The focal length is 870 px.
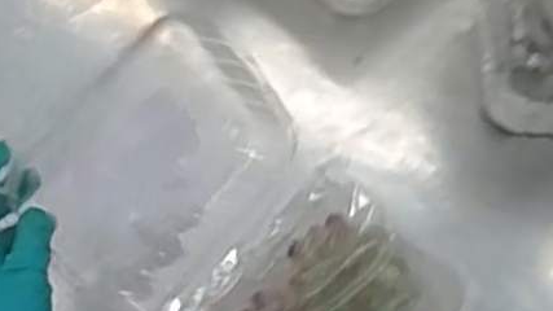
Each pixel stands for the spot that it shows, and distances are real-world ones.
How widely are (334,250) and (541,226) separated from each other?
214mm

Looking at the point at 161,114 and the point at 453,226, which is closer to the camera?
the point at 161,114

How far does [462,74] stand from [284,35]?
0.492ft

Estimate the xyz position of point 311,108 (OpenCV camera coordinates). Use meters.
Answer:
(0.027, -0.037, 0.706)

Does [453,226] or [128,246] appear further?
[453,226]

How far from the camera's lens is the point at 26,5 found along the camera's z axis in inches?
29.13

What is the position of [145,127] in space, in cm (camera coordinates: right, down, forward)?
(-8.5, -1.8, 56.4)

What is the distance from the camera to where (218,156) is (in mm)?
600

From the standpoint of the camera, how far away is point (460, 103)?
723 millimetres

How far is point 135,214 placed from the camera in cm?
56.8

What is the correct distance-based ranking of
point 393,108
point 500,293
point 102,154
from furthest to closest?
point 393,108 → point 500,293 → point 102,154

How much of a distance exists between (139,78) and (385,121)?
0.756ft

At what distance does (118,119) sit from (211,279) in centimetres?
12.0

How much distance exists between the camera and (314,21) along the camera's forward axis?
0.764 meters

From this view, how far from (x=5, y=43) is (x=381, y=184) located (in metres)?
0.330

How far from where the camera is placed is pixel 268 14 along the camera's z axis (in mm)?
756

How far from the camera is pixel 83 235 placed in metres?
0.546

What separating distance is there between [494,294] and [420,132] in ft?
0.466

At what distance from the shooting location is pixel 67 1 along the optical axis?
2.447ft

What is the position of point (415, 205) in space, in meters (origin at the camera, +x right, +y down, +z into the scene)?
(0.105, 0.038, 0.672)

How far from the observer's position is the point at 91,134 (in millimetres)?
543

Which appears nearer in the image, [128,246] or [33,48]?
[128,246]

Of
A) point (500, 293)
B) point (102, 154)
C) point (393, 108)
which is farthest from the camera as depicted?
point (393, 108)
